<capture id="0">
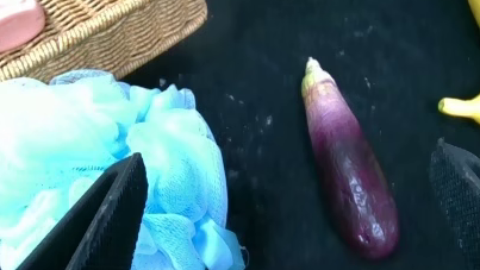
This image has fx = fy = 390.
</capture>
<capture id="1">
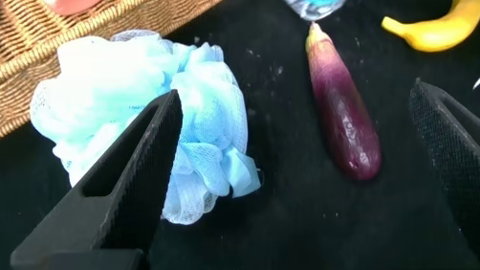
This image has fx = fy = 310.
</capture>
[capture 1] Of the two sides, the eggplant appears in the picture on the right.
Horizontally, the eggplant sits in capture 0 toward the right.
